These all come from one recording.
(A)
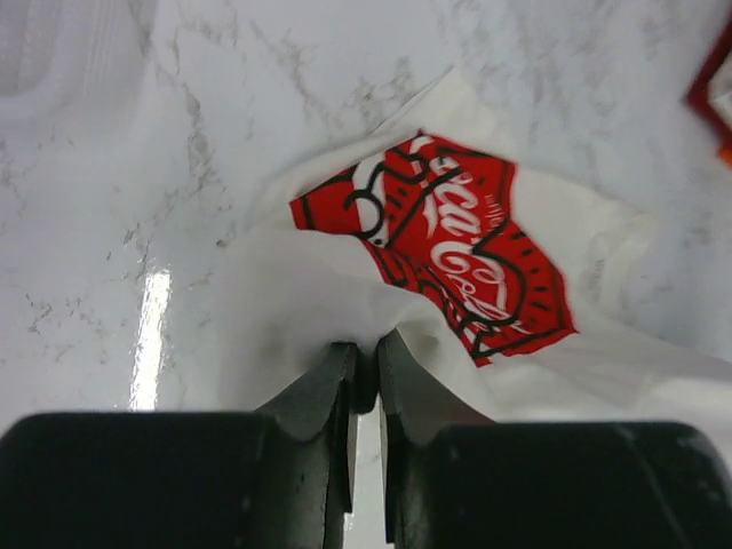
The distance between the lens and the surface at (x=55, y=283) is 346 millimeters.
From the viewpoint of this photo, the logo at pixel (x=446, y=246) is 435 millimeters away.
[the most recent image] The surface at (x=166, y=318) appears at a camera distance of 370 millimeters.
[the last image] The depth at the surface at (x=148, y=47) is 364 millimeters.
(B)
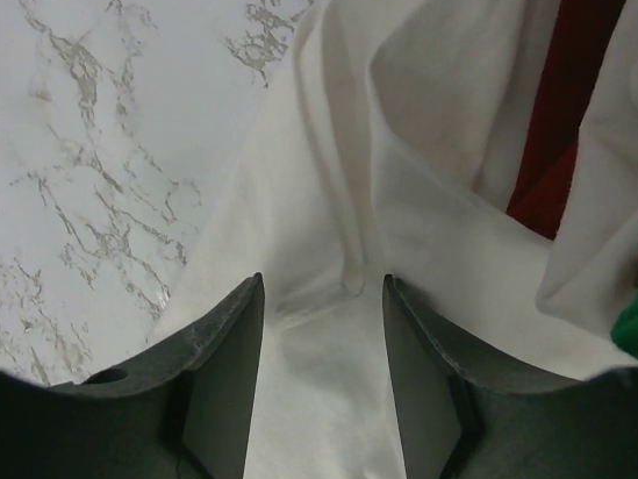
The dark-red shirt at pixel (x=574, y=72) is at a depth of 121 millimeters.
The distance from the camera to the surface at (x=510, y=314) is 145 millimeters.
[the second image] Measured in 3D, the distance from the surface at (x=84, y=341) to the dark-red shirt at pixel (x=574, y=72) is 205 millimeters.
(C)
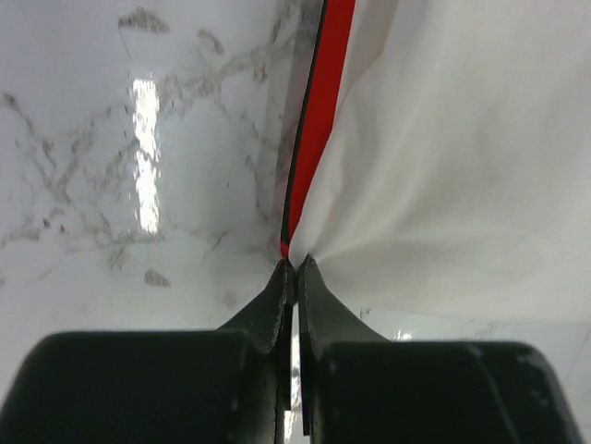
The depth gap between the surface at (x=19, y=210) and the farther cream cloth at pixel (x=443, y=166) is 21 millimeters.
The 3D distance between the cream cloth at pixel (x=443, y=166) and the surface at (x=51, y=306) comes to 166 millimeters.
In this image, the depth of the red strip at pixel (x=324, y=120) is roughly 130 millimeters.
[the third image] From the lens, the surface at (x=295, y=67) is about 124 millimeters away.
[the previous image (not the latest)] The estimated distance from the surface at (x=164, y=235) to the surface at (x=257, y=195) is 42 millimeters.
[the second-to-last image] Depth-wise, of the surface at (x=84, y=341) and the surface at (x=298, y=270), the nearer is the surface at (x=298, y=270).
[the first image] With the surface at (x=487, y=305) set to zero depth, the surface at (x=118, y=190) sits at -92 millimeters.
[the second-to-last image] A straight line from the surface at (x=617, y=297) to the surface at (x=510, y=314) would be 58 millimeters long.
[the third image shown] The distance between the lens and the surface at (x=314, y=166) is 136 millimeters.
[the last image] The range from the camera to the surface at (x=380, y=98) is 131 millimeters.
